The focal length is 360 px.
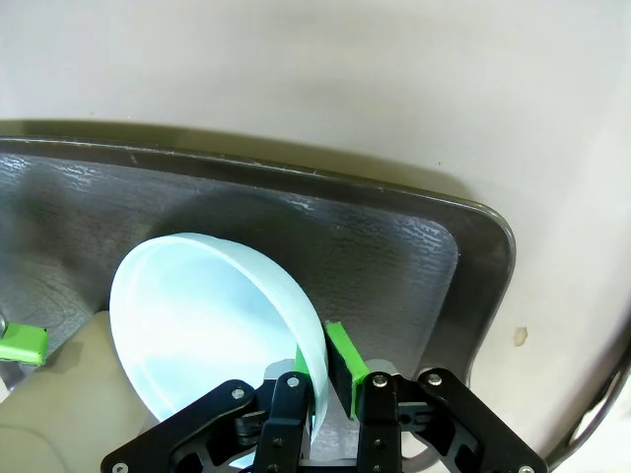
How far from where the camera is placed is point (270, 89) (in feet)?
0.497

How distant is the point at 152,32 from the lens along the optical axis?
14.3 cm

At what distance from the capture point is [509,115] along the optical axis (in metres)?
0.144

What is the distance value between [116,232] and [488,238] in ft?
0.646

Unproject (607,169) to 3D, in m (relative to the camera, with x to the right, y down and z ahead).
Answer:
(0.158, -0.040, 0.145)

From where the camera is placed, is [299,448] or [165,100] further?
[165,100]

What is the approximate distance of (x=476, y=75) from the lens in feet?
0.456

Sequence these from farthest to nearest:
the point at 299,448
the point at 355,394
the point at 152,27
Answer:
1. the point at 152,27
2. the point at 355,394
3. the point at 299,448

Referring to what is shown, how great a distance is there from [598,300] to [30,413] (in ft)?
1.060

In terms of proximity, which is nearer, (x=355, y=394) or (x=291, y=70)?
(x=355, y=394)

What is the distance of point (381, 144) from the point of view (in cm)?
15.7

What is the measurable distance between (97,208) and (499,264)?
0.216m

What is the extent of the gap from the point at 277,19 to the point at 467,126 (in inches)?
3.91

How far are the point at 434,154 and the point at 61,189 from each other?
0.212 metres

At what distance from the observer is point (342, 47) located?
14.1 centimetres

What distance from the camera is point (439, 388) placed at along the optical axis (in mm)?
97

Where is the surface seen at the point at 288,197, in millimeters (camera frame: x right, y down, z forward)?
(-13, -22, 169)

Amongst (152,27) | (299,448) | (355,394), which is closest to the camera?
(299,448)

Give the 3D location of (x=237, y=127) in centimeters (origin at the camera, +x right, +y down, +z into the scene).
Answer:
(-3.7, -5.5, 16.0)

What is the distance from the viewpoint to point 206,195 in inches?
6.80

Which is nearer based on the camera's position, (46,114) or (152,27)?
(152,27)

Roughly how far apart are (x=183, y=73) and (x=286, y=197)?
0.080 meters

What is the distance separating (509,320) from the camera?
18.7 cm
